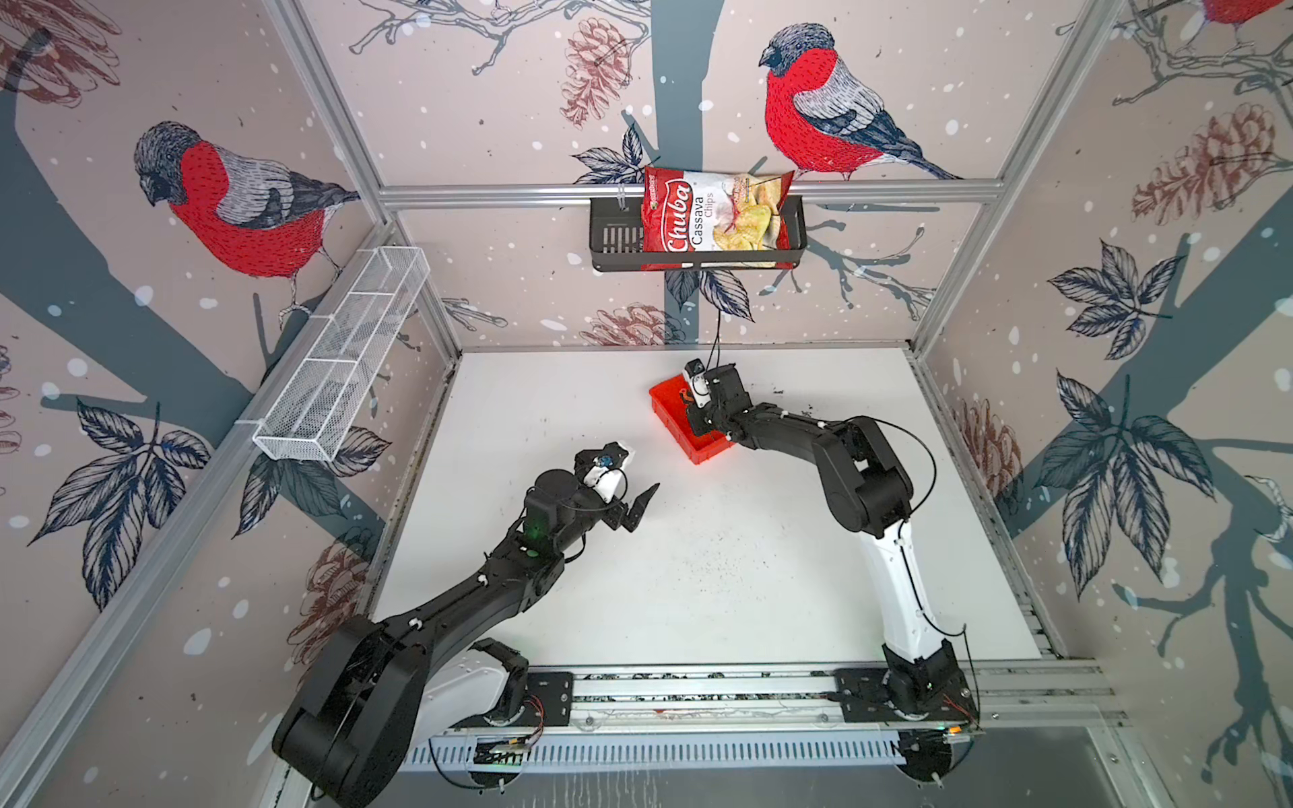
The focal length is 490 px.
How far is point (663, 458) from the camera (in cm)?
104.1
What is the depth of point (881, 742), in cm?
71.5
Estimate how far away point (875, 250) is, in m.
1.08
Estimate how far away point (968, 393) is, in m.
1.09
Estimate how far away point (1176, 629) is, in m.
0.66
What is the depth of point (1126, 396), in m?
0.71
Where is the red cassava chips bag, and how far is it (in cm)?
(684, 210), 89.1 cm
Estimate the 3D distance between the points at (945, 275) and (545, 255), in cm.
90.2
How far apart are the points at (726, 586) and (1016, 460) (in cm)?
60.8
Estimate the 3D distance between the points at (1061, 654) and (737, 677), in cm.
56.1
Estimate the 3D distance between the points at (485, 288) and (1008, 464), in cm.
116.9
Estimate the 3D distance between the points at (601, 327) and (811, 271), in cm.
52.0
